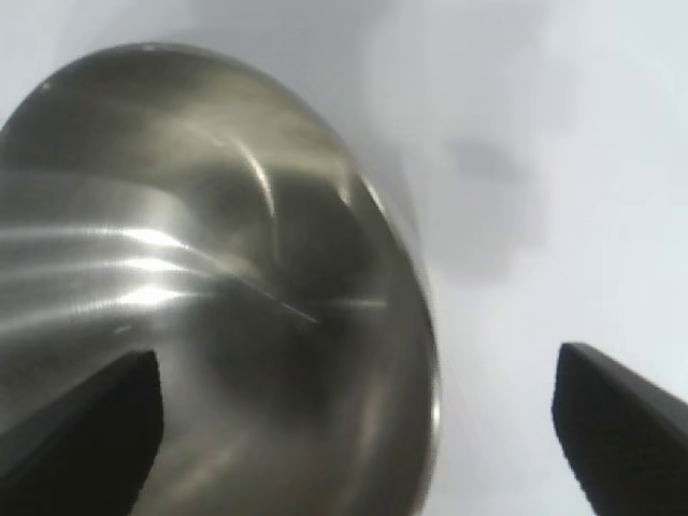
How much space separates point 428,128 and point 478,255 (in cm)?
5.6

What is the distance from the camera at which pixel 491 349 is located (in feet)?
0.753

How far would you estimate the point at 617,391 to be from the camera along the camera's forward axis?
0.317ft

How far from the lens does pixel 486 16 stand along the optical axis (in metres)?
0.216

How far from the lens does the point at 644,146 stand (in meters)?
0.203

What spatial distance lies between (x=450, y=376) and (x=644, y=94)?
132 mm

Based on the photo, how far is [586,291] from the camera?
0.703 ft

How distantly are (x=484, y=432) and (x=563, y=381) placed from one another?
0.126m

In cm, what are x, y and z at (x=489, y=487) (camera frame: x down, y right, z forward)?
(10.2, 6.0, 23.4)

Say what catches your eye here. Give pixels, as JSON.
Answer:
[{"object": "bowl", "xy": [194, 280]}]

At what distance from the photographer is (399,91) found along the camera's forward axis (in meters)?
0.230

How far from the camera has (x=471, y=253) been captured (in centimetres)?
22.8

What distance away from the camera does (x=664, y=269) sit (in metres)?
0.204

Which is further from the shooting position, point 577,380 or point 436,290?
point 436,290

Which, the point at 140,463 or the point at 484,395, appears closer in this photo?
the point at 140,463

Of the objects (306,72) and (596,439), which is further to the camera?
(306,72)

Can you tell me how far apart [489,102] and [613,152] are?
0.049 m

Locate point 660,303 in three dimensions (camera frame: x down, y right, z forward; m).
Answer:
(0.021, 0.115, 0.205)
